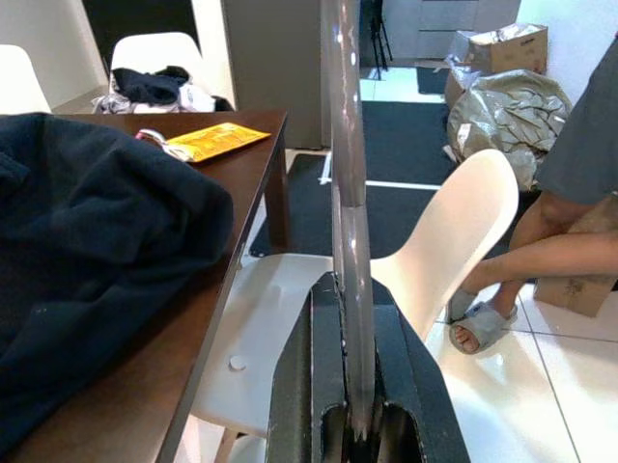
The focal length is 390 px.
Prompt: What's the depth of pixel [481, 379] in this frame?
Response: about 102.6 cm

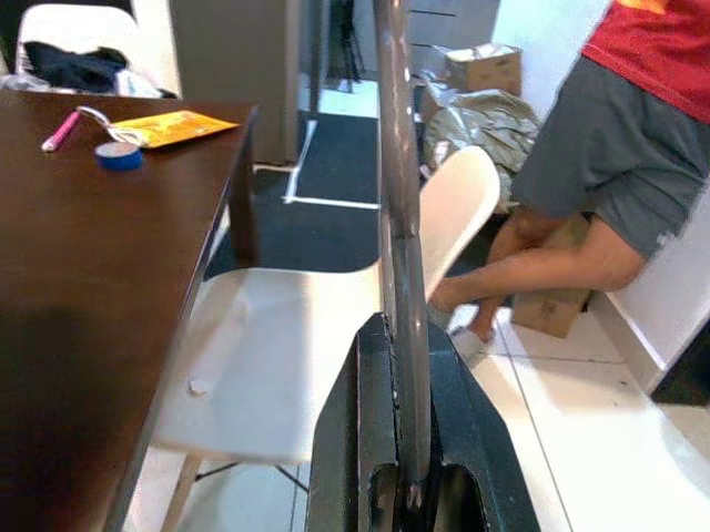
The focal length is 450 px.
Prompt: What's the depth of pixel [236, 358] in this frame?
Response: about 70.9 cm

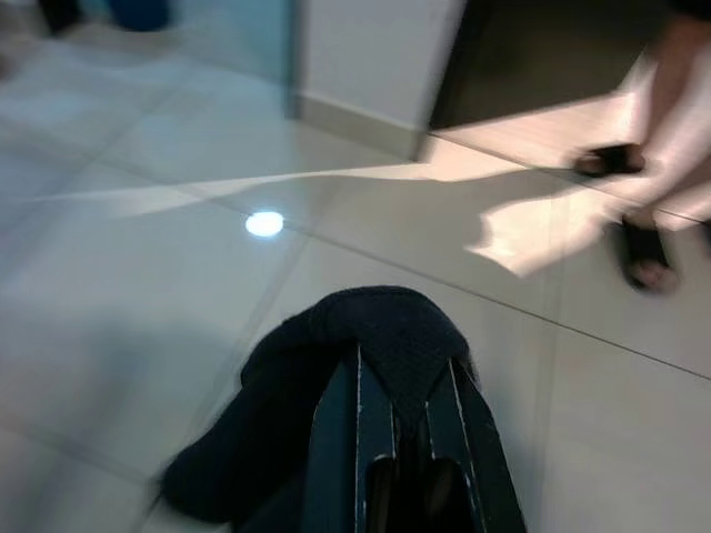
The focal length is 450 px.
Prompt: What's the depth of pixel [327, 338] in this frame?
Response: about 9.9 cm

